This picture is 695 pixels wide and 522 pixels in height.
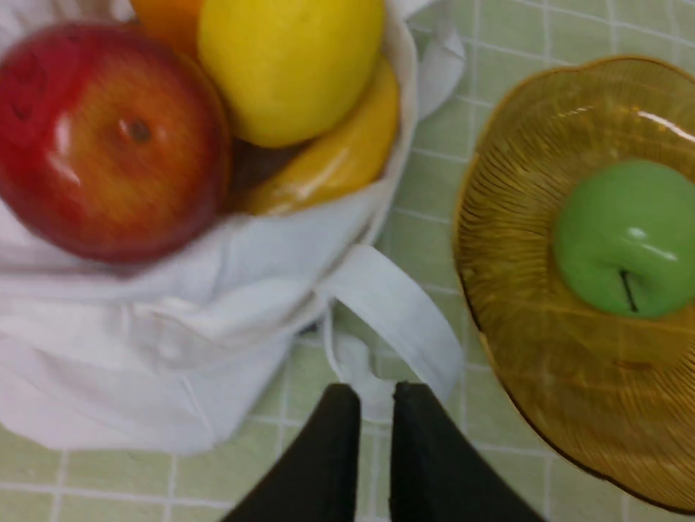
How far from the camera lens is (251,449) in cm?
31.6

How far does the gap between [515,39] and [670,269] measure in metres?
0.18

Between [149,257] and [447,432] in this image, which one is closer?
[447,432]

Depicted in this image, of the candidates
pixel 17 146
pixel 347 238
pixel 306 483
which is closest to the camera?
pixel 306 483

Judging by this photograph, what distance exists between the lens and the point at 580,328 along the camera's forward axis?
1.231ft

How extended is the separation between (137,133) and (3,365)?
125 millimetres

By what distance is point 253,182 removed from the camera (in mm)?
274

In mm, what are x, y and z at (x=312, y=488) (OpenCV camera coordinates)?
(-4, 28, 80)

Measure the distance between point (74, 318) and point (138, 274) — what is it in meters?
0.03

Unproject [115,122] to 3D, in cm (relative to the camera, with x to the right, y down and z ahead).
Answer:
(-6.8, -4.1, 19.6)

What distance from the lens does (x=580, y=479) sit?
35.2 cm

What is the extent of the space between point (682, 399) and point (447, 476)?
346 millimetres

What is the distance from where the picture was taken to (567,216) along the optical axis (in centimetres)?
35.2

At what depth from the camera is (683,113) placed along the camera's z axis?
0.41 meters

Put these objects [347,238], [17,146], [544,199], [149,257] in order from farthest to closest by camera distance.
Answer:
1. [544,199]
2. [347,238]
3. [149,257]
4. [17,146]

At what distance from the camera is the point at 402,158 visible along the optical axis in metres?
0.27

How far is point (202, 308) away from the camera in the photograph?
0.813 ft

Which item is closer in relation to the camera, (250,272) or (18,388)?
(250,272)

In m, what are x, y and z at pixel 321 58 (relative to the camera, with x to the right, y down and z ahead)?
(-0.009, -0.069, 0.226)

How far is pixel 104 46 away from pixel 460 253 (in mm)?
215

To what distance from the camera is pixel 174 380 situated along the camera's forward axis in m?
0.27

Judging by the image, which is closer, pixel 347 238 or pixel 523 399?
pixel 347 238

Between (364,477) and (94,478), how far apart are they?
0.412 ft
